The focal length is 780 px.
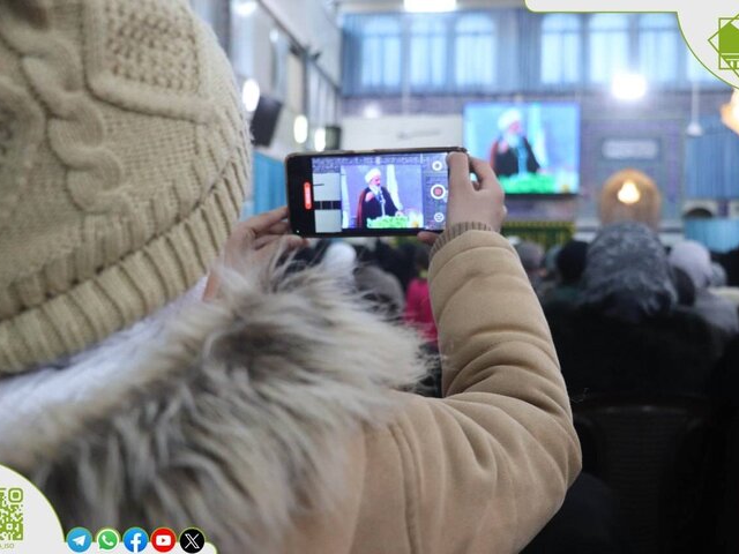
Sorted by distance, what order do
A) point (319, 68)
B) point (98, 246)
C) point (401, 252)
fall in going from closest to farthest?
point (98, 246) < point (401, 252) < point (319, 68)

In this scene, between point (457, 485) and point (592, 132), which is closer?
point (457, 485)

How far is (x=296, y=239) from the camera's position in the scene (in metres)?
0.80

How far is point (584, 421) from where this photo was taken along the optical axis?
59.3 inches

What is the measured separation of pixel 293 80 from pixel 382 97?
2278mm

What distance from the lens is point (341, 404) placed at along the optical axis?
459mm

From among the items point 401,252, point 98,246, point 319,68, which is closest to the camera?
point 98,246

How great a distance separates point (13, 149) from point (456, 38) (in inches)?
374

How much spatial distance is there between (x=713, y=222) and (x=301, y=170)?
912 cm

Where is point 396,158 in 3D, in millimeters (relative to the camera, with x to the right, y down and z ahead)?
(30, -130, 854)

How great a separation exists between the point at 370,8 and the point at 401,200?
30.6ft

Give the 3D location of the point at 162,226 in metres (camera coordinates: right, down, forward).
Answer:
(-0.13, -0.03, 0.48)

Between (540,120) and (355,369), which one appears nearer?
(355,369)

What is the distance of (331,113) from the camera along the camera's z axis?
9.39 m

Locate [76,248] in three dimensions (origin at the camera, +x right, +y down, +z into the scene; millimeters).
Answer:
(-168, -16, 448)

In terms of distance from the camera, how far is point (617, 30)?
29.9 feet

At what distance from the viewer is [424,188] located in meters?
0.85

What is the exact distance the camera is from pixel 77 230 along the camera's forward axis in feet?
1.47

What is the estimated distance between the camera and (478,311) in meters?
0.60

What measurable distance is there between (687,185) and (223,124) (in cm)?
969

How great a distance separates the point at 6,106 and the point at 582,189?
935cm

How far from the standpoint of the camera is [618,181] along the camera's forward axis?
87.4 inches

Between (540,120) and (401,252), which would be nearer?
(401,252)
